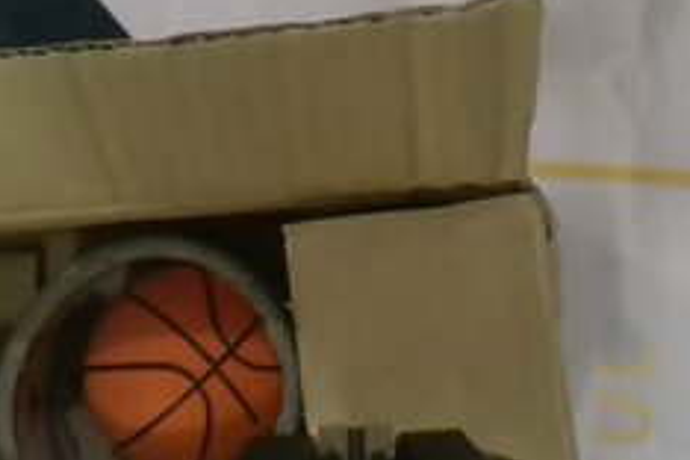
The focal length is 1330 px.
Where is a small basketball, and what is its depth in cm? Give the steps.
Location: (184, 387)
Edge pixels: (97, 422), (264, 322)
Apparent size = √((264 - 97)² + (422 - 322)²) = 195 px
Real size ≈ 5.3 cm
Depth = focal length · real size / apparent size = 1330 · 5.3 / 195 = 36.1 cm
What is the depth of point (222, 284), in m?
0.36
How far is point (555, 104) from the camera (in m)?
0.42
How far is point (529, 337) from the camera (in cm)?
28.0
